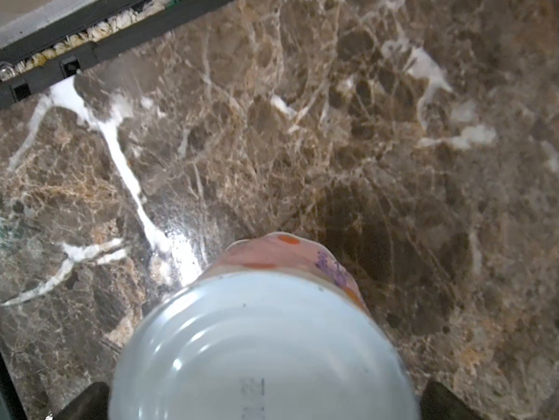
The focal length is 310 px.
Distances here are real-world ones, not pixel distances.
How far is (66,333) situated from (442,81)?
193 mm

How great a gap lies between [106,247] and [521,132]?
176 mm

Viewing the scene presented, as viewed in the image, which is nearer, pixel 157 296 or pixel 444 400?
pixel 444 400

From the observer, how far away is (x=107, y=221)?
0.443ft

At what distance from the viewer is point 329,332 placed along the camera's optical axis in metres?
0.067

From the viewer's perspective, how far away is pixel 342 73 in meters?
0.125

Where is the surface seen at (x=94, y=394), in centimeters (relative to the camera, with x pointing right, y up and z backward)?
(-5.3, -4.9, -8.2)

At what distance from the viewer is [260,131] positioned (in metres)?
0.128

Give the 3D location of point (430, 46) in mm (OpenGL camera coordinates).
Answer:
(56, 57, -122)

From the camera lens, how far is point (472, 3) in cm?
12.1

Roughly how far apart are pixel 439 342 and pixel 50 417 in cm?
18.8

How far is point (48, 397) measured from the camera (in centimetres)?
14.2

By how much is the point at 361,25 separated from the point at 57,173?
5.57 inches

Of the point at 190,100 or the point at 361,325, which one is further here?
the point at 190,100

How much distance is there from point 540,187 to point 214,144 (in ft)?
0.420

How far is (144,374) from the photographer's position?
6.9 cm

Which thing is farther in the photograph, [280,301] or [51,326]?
[51,326]

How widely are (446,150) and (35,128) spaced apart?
0.175m

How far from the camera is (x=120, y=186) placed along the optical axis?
0.438 feet

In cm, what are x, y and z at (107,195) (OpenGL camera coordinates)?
(-7.7, 0.6, -13.4)

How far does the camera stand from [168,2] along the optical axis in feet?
0.583
